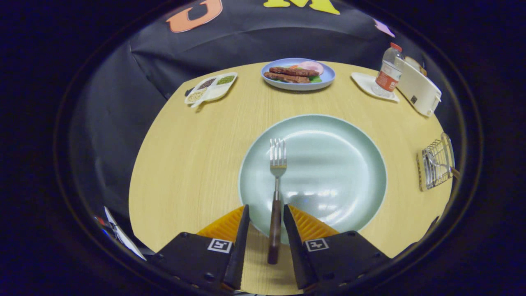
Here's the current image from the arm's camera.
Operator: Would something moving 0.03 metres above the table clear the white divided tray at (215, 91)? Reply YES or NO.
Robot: YES
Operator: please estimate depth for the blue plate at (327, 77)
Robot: Roughly 0.292 metres
